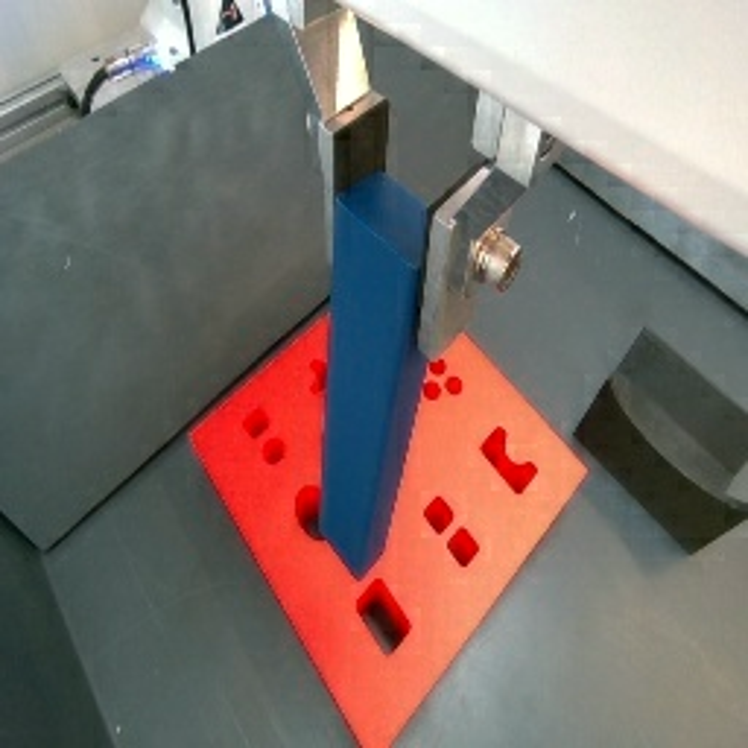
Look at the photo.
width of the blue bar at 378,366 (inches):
1.4
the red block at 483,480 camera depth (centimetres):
36.0
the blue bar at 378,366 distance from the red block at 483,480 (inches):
9.2
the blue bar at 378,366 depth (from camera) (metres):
0.154
